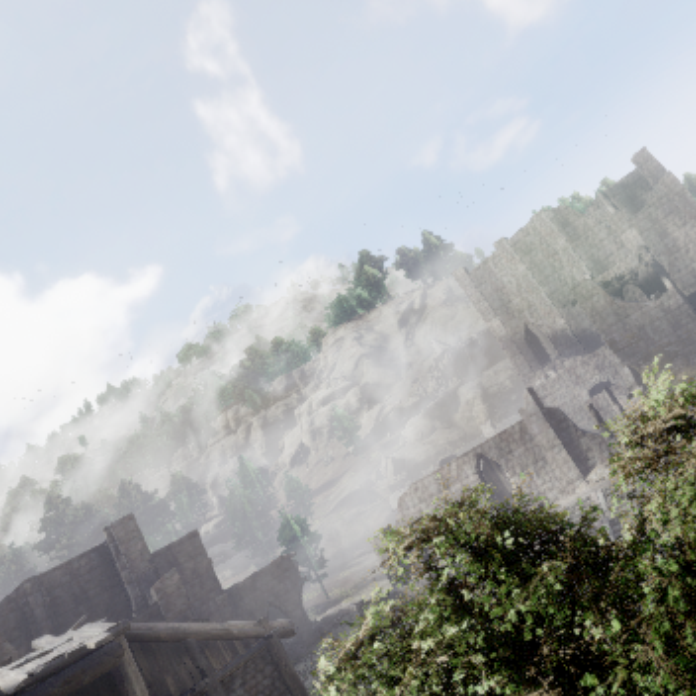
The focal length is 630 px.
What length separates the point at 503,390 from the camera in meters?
79.7

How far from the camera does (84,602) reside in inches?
1527

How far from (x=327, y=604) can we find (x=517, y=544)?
167 ft

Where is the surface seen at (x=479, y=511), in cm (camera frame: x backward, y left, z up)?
(-839, -165, -200)

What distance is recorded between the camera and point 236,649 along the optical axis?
21.8 metres

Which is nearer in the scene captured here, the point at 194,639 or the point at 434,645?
the point at 434,645

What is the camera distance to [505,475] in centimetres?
4187

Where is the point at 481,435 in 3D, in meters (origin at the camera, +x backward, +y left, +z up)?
(-73.95, -14.97, -9.44)

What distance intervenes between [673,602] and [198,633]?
1876 centimetres

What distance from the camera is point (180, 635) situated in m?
20.9

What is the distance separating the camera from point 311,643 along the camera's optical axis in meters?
47.3

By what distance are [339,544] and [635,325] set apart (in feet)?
143

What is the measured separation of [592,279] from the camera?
47.4 metres

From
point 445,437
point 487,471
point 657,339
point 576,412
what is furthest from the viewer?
point 445,437

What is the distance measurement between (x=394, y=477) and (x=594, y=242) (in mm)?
39646

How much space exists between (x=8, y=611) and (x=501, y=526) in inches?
1488

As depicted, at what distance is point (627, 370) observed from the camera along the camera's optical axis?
40260 mm

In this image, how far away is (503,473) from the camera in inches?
1650

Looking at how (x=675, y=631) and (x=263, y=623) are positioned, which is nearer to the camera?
(x=675, y=631)

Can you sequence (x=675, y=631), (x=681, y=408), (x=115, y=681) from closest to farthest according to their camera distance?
(x=675, y=631), (x=681, y=408), (x=115, y=681)

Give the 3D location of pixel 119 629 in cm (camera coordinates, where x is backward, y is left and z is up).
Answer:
(-1790, 615, -738)

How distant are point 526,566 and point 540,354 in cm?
5515

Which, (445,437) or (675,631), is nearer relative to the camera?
(675,631)
